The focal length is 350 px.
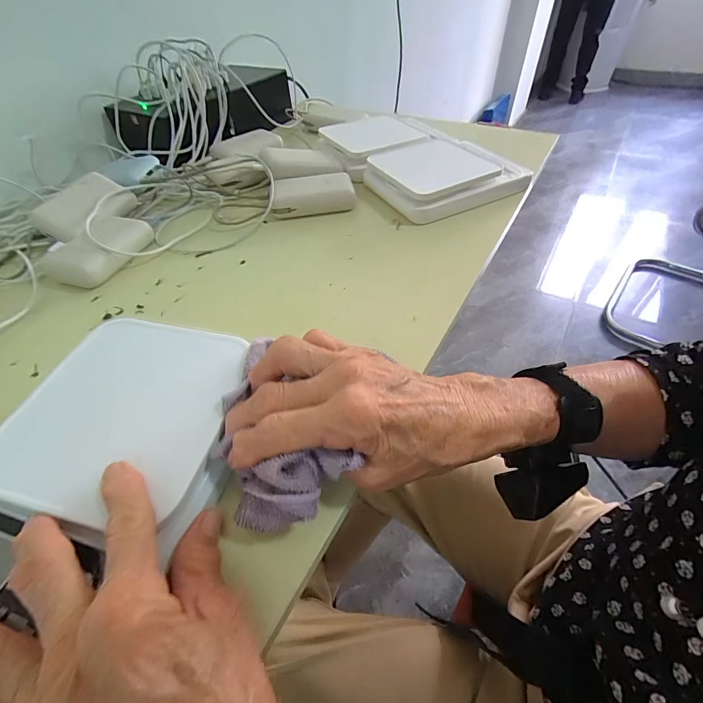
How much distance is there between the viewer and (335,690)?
348 millimetres

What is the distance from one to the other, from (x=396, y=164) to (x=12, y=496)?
51.2cm

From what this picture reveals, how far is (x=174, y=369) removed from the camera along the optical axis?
242 mm

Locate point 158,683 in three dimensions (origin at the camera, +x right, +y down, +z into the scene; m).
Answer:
(-0.067, 0.115, 0.123)

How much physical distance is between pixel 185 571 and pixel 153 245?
36.8 cm

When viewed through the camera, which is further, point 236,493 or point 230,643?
point 236,493

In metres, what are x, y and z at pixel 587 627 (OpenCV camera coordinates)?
(0.173, 0.203, 0.261)

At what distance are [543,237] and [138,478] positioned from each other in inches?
80.97

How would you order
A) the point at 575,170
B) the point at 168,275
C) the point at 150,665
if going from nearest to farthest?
the point at 150,665 < the point at 168,275 < the point at 575,170

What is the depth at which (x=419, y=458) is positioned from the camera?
0.613 ft

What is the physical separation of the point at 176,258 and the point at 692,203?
232.9 centimetres

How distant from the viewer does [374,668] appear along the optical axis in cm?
35.4

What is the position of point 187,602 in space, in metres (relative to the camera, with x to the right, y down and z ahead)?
(-0.073, 0.112, 0.159)

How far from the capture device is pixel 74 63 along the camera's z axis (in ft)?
2.95

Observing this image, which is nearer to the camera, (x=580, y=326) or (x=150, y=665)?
(x=150, y=665)

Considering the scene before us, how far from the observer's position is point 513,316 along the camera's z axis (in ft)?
4.32

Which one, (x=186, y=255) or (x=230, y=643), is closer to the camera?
(x=230, y=643)

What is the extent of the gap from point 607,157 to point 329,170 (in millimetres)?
2503

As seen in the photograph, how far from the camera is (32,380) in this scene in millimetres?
292

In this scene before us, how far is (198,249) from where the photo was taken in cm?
39.7

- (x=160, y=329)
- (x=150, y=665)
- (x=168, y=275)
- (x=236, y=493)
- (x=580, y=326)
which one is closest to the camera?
(x=150, y=665)

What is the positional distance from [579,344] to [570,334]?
50 mm

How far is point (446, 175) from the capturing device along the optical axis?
0.53 meters
